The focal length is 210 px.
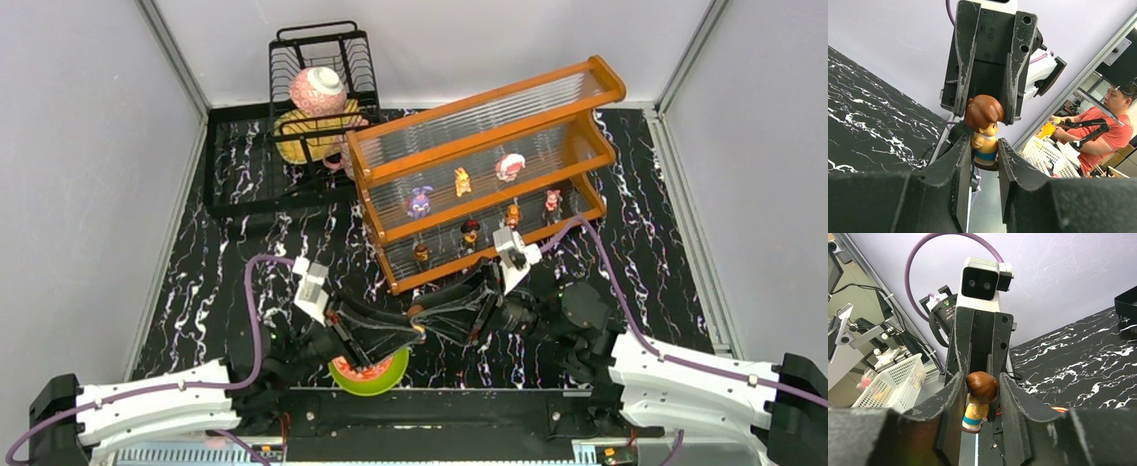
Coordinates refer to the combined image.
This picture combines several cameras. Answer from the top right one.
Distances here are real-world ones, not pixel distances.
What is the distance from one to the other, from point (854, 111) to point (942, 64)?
33.2 cm

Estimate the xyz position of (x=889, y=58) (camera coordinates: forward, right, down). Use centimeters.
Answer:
(72.7, -32.4, -20.3)

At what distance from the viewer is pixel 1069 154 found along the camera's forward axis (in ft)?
4.25

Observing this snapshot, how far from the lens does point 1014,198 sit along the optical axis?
0.207 ft

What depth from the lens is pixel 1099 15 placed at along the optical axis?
67.2cm

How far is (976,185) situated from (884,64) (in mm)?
524

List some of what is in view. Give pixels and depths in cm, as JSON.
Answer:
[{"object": "small brown-haired plastic figurine", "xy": [983, 125], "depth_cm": 12.4}]

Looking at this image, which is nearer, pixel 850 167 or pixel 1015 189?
pixel 1015 189

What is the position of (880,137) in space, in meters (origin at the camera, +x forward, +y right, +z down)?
(0.488, -0.238, 0.049)

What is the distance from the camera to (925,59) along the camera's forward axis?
0.73 m

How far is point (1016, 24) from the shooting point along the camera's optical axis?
7.28 inches

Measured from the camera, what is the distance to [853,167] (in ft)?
1.27

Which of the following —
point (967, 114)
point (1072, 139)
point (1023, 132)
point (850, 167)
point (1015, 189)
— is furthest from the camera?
point (1072, 139)

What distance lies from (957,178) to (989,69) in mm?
144

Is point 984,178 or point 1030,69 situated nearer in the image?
point 1030,69

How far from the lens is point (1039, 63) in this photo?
0.45 metres

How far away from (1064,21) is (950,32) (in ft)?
1.25

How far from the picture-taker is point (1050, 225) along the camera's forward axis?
4.0 cm
